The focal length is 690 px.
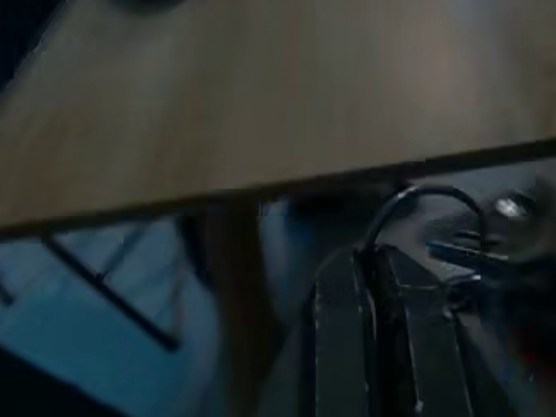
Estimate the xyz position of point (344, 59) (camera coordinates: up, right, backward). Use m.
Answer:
(0.093, 0.041, -0.427)

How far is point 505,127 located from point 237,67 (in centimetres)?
19.7

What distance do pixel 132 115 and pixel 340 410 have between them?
1.320 feet

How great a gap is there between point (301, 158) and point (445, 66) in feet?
0.337

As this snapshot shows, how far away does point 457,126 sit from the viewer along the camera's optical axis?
0.345 metres

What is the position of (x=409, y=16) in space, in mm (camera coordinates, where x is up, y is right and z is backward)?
(125, 85, -443)

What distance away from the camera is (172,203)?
14.63 inches

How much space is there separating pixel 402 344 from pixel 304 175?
271 millimetres

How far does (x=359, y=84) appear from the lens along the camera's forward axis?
402 mm

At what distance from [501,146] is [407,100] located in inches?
2.75

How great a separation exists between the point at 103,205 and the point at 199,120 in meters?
0.082

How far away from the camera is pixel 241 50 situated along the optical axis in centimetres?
47.9

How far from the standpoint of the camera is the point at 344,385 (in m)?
0.077

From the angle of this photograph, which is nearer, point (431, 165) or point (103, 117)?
point (431, 165)

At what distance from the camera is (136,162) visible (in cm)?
41.1

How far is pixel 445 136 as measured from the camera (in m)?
0.342

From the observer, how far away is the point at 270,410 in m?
0.078

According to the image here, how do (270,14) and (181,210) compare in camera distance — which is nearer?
(181,210)

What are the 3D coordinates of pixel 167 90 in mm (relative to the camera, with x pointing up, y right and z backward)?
(80, -74, -468)

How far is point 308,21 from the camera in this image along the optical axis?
1.577 ft
